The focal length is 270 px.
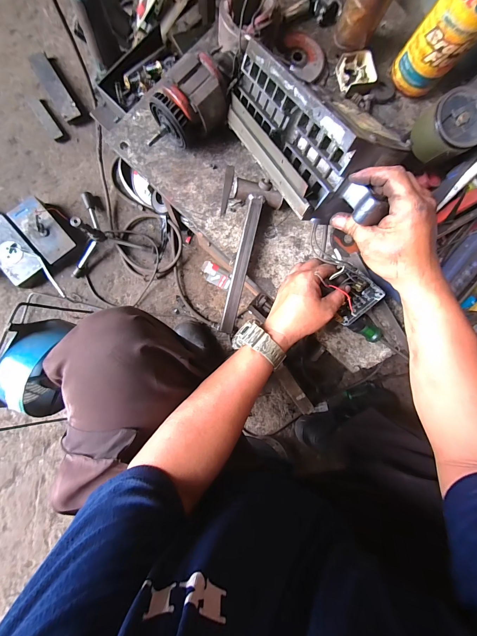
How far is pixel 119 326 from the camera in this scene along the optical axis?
29.4cm

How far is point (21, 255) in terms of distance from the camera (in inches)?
26.90

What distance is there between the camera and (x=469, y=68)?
0.513m

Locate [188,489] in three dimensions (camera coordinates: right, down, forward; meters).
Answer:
(-0.053, 0.184, 0.291)

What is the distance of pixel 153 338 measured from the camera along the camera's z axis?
0.307m

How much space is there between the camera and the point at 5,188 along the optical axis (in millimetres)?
708

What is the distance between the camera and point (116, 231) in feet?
2.414

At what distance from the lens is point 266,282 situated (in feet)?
1.602

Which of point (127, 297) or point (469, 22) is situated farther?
point (127, 297)

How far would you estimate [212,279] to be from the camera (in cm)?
76.4

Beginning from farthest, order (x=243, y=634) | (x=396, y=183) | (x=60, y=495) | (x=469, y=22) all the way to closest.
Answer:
(x=469, y=22), (x=60, y=495), (x=396, y=183), (x=243, y=634)

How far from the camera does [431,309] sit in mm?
300

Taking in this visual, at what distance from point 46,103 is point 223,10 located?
57.0 cm

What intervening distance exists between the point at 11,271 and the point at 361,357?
835mm

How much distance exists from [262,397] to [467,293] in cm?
53.5

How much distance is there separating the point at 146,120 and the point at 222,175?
0.506 feet

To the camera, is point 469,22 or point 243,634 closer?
point 243,634

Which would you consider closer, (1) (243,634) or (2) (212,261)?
(1) (243,634)

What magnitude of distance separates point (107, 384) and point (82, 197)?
0.632 m

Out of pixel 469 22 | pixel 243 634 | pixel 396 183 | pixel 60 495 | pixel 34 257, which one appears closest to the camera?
pixel 243 634

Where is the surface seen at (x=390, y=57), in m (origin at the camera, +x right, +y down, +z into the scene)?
(0.276, -0.471, 0.492)

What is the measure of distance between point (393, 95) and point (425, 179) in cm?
16.7

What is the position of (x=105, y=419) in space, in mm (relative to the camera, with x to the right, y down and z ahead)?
(-147, 113, 300)
